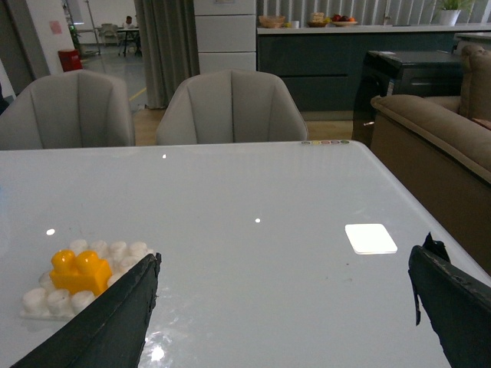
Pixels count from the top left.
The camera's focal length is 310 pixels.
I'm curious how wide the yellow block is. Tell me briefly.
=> The physical width of the yellow block comes out to 5.0cm.
